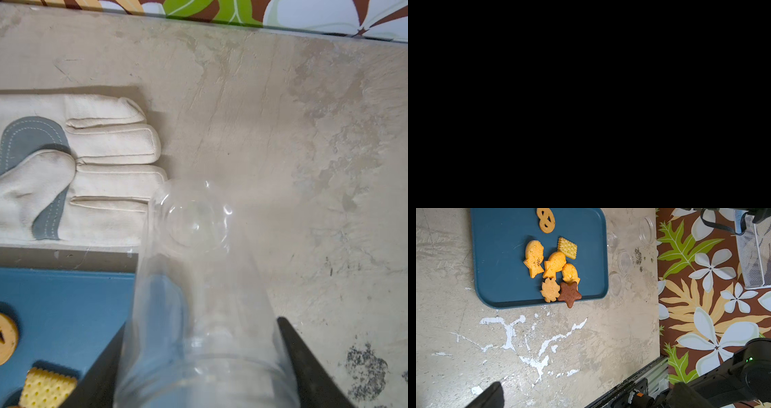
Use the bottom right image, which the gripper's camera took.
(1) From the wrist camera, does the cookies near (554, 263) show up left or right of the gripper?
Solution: left
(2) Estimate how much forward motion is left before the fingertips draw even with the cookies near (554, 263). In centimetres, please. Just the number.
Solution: 26.5
